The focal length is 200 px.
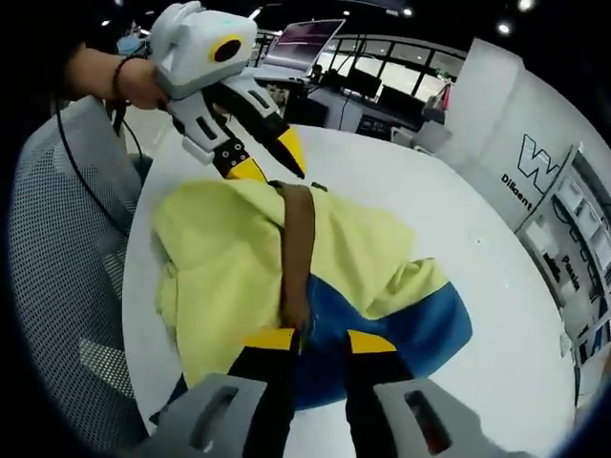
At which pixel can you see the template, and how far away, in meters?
(420, 323), 0.136 meters

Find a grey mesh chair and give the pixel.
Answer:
(57,248)

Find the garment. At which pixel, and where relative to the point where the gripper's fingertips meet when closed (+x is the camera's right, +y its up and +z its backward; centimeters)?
(229, 258), offset (-6.9, 4.2, 0.4)

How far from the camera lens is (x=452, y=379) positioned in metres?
0.132

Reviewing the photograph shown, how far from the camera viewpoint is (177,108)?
101 millimetres

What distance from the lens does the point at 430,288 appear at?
144 mm

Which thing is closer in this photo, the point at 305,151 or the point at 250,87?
the point at 250,87

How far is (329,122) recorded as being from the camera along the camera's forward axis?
214.1 cm

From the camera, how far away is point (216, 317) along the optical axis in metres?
0.101

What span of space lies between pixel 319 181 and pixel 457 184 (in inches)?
26.30

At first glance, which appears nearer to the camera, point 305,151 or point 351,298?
point 351,298

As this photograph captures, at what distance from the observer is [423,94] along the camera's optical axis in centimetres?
244.6

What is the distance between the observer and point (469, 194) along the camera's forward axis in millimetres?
622

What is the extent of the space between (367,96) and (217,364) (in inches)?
125.24

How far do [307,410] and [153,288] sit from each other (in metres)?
0.152

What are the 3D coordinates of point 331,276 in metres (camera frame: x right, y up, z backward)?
(0.010, -0.026, -0.136)

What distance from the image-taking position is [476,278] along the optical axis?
25.7cm

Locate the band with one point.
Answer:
(298,248)

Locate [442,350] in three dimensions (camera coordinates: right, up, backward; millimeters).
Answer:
(99, -88, -117)

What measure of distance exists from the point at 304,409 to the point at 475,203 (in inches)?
31.70

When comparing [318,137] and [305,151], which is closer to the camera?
[305,151]
